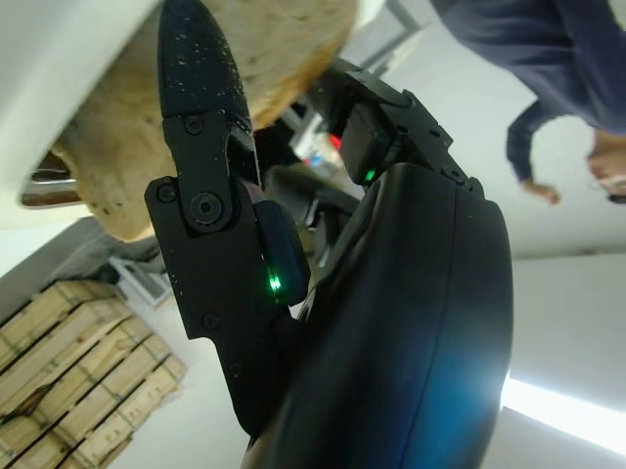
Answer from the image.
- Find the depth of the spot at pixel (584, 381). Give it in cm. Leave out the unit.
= 188.4
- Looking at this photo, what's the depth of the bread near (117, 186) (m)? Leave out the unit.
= 0.118
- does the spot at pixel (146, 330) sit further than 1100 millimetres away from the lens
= yes
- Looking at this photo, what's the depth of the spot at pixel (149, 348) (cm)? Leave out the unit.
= 247.9
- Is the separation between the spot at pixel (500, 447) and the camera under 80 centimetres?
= no
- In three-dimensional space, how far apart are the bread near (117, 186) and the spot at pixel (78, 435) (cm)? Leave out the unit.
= 295.3
